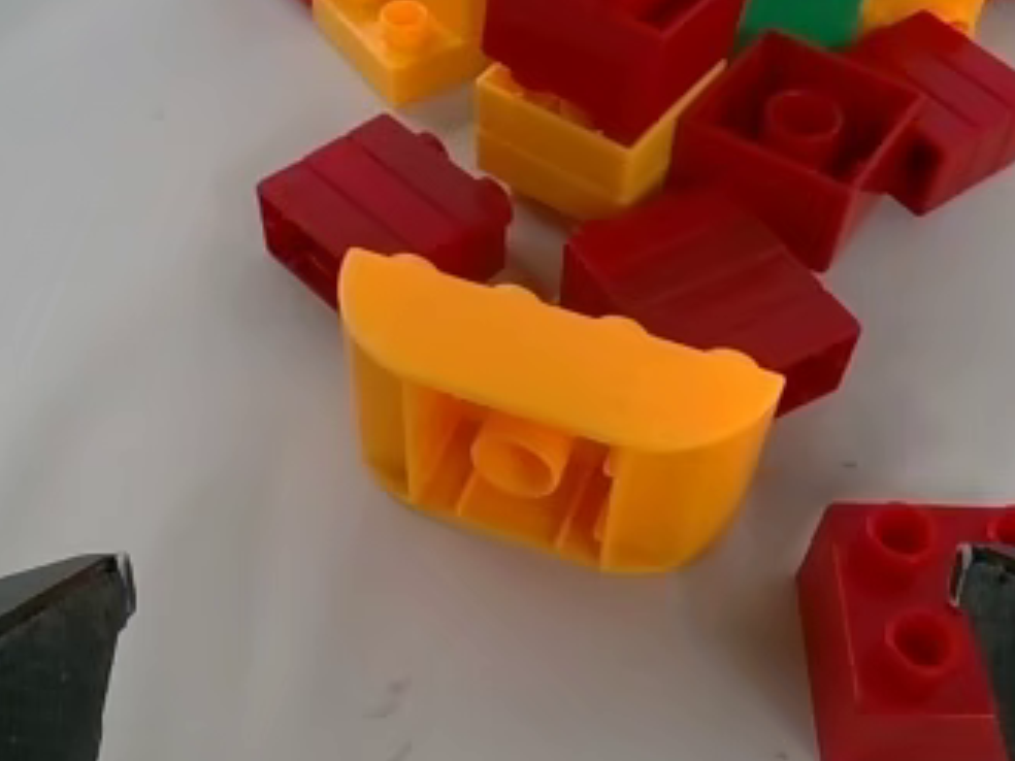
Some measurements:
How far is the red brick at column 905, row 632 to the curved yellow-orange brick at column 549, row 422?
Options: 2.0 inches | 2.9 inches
2.0 inches

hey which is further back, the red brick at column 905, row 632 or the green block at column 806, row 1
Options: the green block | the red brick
the green block

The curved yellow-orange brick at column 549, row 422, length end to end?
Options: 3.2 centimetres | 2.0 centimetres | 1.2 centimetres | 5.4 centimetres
5.4 centimetres

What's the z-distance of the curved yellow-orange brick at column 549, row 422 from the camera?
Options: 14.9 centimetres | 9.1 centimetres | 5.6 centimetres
14.9 centimetres

